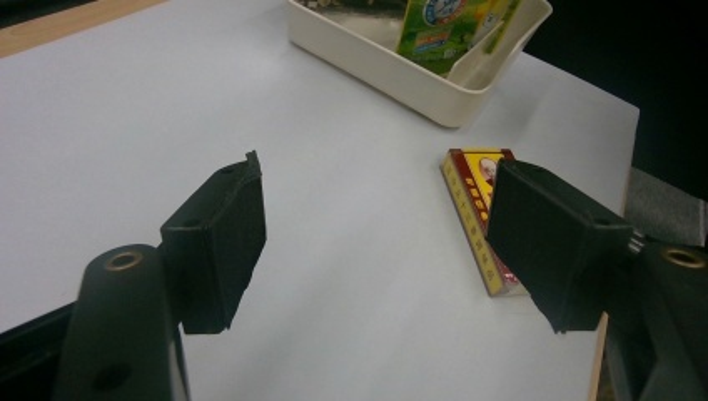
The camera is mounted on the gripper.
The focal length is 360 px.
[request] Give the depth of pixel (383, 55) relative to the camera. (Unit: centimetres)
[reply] 32.6 centimetres
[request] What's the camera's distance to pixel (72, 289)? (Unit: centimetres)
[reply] 20.3 centimetres
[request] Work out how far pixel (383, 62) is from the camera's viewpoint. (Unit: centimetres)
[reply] 33.1 centimetres
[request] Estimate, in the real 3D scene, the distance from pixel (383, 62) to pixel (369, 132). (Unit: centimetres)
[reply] 6.6 centimetres
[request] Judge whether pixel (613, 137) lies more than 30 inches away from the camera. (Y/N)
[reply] N
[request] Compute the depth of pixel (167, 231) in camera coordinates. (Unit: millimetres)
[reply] 72 millimetres
